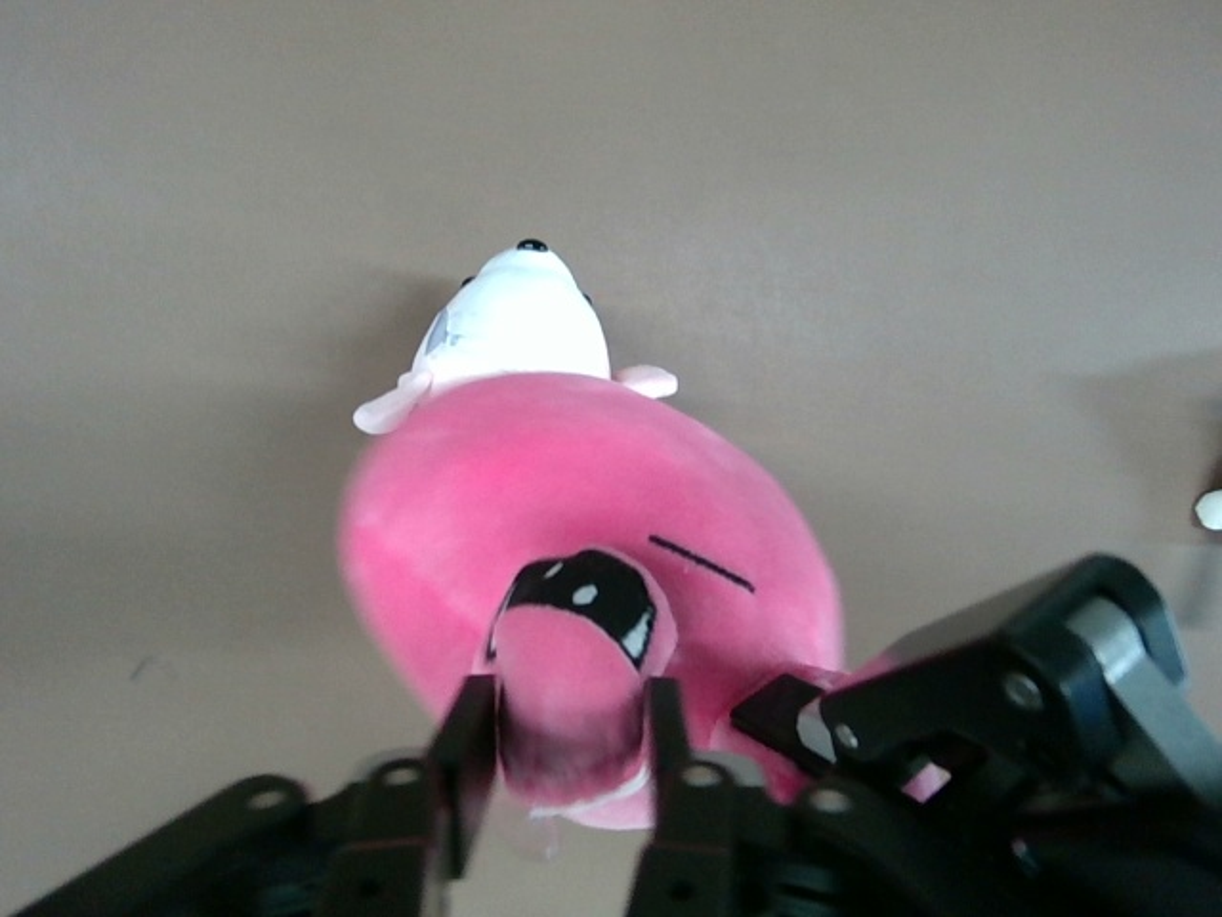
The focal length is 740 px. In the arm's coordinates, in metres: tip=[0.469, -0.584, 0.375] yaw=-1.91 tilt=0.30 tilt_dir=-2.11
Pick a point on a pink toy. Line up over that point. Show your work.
Pink toy: pixel (548, 533)
Spot straight below the gripper: (570, 746)
Gap right in the picture ≈ 0.002 m
Gap up in the picture ≈ 0.041 m
Picture right, in the arm's axes = (cos(yaw), sin(yaw)) = (cos(-1.91), sin(-1.91)) = (-0.333, -0.943)
Picture up, in the arm's axes = (-sin(yaw), cos(yaw)) = (0.943, -0.333)
Move = gap right × picture right + gap up × picture up = 0.002 × (-0.333, -0.943) + 0.041 × (0.943, -0.333) = (0.038, -0.016) m
Target = tip + move = (0.469, -0.584) + (0.038, -0.016) = (0.507, -0.600) m
Distance to move = √(0.038² + (-0.016)²) = 0.041 m
Lined up to begin with (within 0.02 m)? 0.041 ≥ 0.02, so no
